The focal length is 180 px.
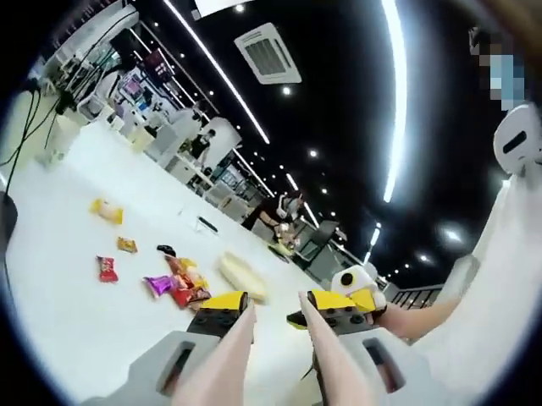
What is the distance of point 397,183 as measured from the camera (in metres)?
2.570

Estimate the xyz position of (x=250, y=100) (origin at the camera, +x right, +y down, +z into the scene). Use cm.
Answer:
(-57.9, -249.9, 358.3)

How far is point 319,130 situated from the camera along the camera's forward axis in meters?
3.064

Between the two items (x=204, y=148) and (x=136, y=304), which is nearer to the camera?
(x=136, y=304)

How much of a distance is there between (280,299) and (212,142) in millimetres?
5538

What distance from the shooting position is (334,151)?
10.754ft

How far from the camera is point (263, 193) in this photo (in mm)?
5466

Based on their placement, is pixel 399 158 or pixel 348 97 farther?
pixel 348 97

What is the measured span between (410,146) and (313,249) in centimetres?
202.3

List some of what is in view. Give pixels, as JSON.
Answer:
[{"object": "pale yellow container", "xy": [241, 275]}, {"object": "white table", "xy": [76, 321]}]

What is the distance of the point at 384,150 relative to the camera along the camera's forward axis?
230.8cm

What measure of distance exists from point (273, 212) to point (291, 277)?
86.7 centimetres

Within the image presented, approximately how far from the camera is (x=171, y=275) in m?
0.283

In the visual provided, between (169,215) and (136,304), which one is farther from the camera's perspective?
(169,215)

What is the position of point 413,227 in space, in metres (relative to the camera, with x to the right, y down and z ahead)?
(2.936, 0.402, 2.957)

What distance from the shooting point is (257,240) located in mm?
1598

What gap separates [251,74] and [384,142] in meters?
2.707

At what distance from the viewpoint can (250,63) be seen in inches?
80.52
